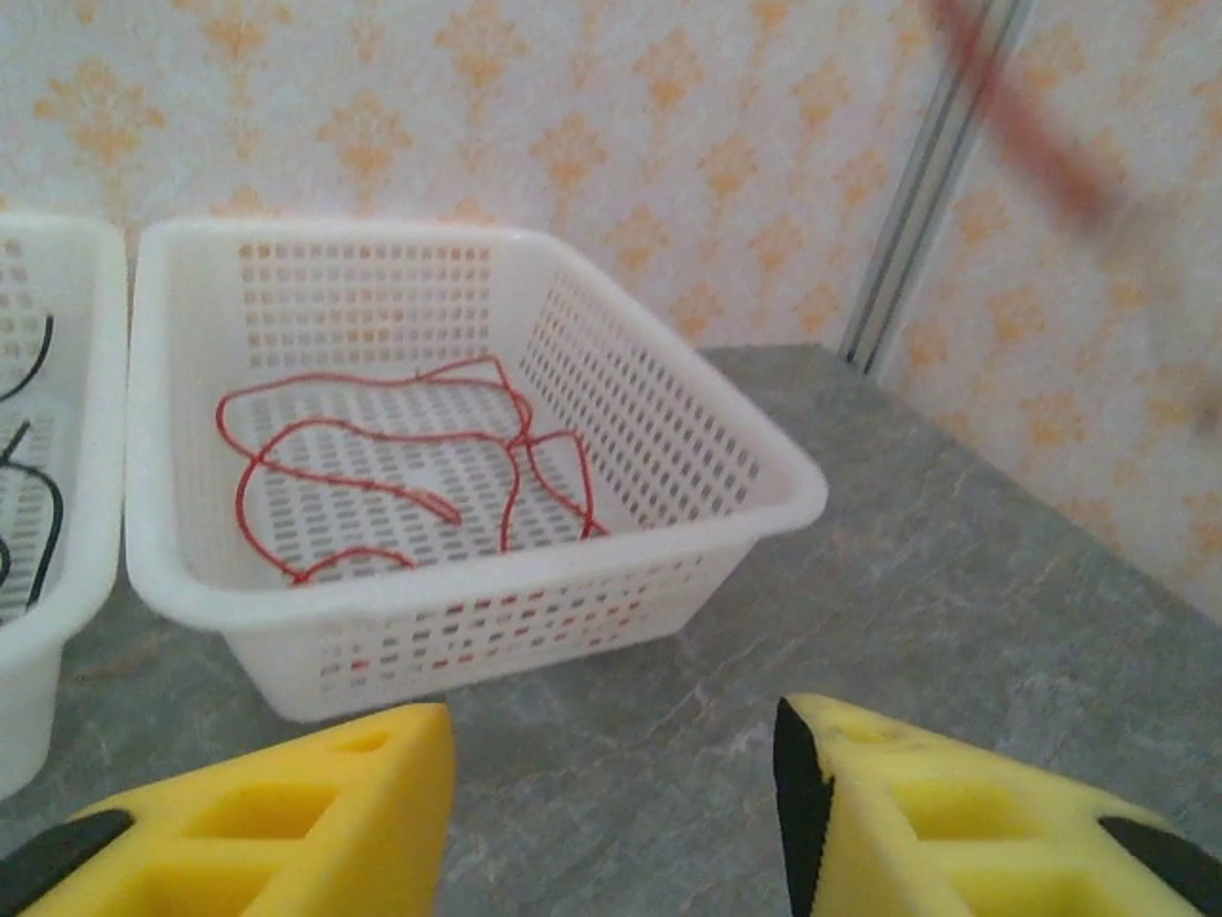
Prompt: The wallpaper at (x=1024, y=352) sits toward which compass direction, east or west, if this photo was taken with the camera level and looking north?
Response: East

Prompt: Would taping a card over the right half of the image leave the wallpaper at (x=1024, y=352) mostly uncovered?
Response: No

